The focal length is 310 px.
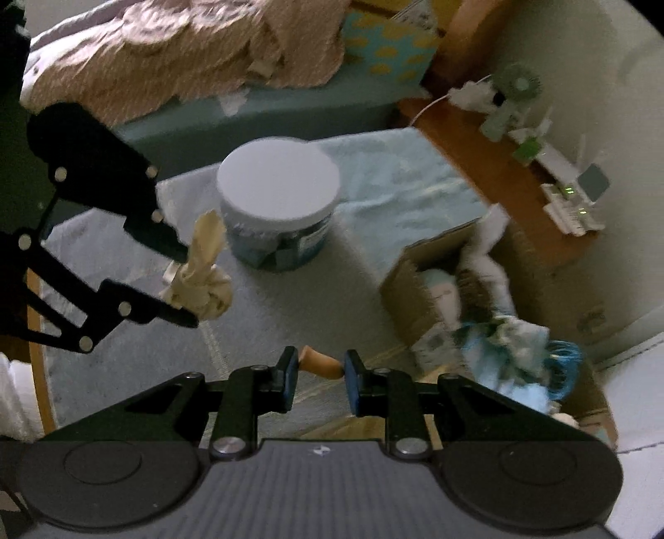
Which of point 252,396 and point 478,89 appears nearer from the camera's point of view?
point 252,396

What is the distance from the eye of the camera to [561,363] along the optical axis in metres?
0.206

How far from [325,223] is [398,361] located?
0.418 ft

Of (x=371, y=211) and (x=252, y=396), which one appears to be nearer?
(x=252, y=396)

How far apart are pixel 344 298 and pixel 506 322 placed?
13.8cm

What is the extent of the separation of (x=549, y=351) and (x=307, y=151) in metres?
0.283

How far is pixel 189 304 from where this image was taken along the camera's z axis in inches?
6.21

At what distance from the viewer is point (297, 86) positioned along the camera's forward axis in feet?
1.848

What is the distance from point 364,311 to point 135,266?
0.694 ft

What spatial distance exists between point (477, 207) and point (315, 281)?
0.242m

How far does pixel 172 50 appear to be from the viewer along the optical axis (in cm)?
46.7

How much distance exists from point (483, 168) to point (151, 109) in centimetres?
65.7

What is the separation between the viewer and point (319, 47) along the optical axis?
22.05 inches

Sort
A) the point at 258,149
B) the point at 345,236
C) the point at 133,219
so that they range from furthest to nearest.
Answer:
the point at 345,236 > the point at 258,149 > the point at 133,219

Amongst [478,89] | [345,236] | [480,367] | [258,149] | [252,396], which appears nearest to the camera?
[252,396]

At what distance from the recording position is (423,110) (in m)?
0.538

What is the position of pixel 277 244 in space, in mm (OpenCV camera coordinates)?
(-34, -32, 236)

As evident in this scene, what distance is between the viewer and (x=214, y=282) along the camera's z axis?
0.165 meters

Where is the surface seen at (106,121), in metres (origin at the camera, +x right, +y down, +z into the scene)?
(-0.447, -0.341, 0.458)

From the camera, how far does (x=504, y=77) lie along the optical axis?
1.537ft

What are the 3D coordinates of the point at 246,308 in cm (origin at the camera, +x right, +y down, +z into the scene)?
(-6.2, 1.9, 24.9)

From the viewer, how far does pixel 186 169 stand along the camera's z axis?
543mm

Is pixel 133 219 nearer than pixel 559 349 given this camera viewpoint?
Yes
